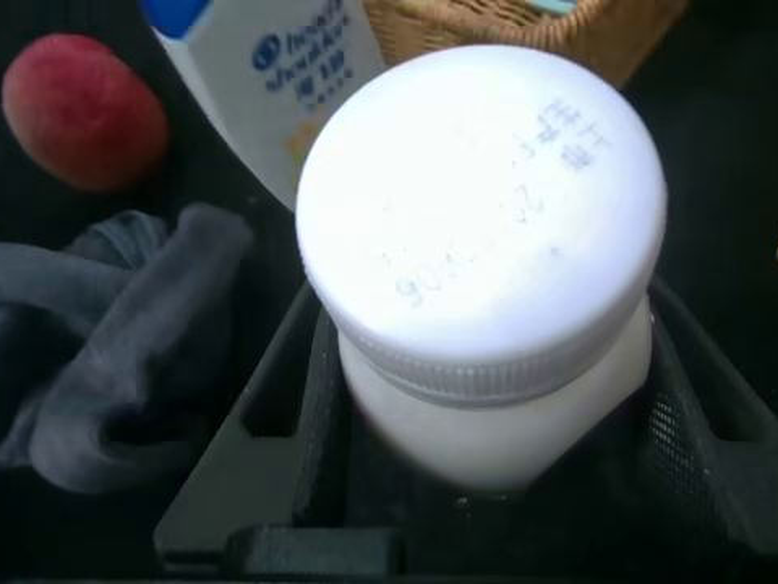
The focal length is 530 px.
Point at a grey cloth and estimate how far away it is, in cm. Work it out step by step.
Pixel: (81, 331)
Endpoints: (90, 227), (90, 492)
Size in pixels = 492 - 227 = 265 px
Real size ≈ 10.8 cm
Distance = focal length * real size / size in pixels = 530 * 10.8 / 265 = 21.6 cm
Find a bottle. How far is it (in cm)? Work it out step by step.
Pixel: (482, 203)
Endpoints: (335, 322), (664, 202)
Size in pixels = sqrt((664 - 335)^2 + (322 - 202)^2) = 350 px
Real size ≈ 4.7 cm
Distance = focal length * real size / size in pixels = 530 * 4.7 / 350 = 7.1 cm
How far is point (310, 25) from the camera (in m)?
0.146
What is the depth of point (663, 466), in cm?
9.6
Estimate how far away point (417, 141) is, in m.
0.075
